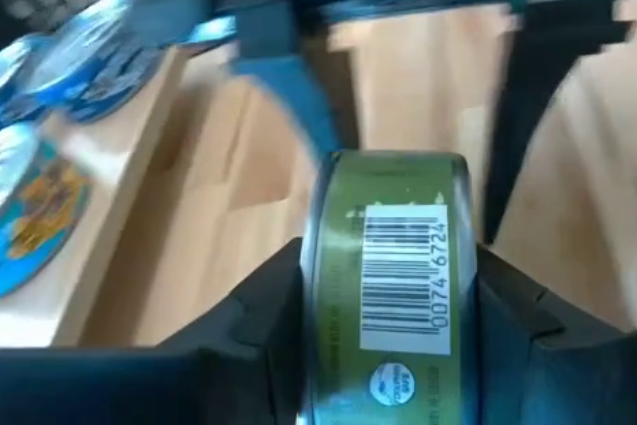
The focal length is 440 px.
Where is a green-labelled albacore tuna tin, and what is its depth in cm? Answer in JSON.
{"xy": [388, 248], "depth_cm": 8.3}
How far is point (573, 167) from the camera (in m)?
0.17
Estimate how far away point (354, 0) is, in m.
0.14
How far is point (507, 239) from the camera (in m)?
0.17
